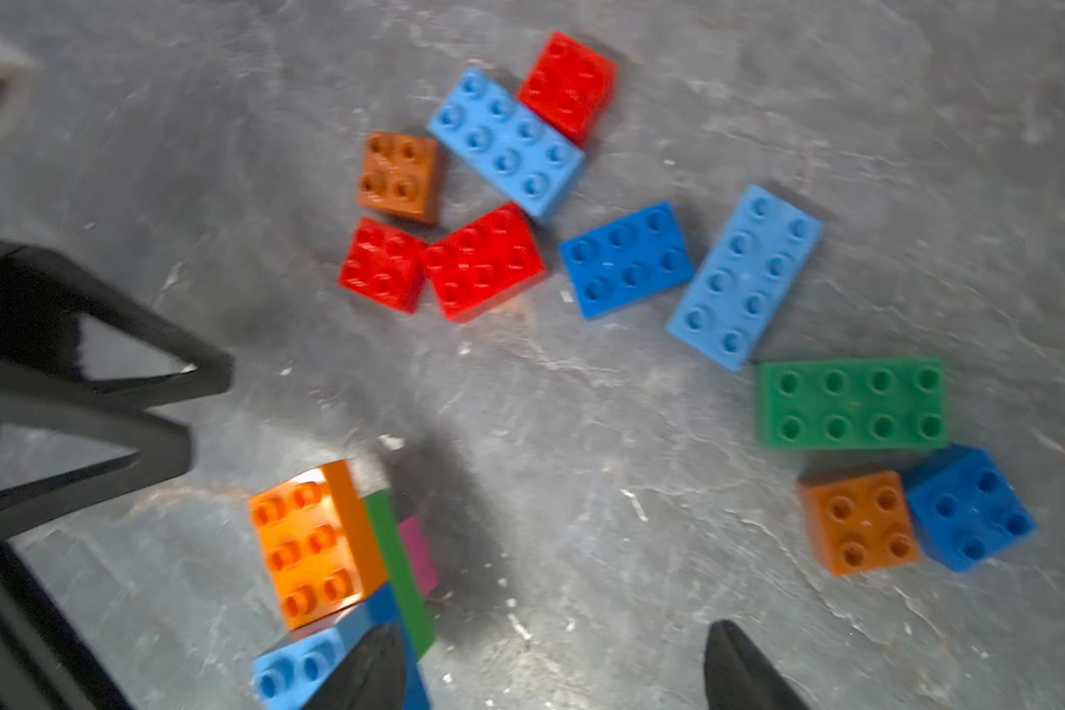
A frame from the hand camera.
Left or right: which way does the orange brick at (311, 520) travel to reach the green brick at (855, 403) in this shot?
right
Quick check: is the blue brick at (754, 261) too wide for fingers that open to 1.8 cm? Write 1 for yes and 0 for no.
1
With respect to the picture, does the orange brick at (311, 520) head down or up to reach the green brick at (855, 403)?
up
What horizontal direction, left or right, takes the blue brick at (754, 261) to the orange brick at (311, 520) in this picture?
left
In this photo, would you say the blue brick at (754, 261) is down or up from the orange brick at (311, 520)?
up
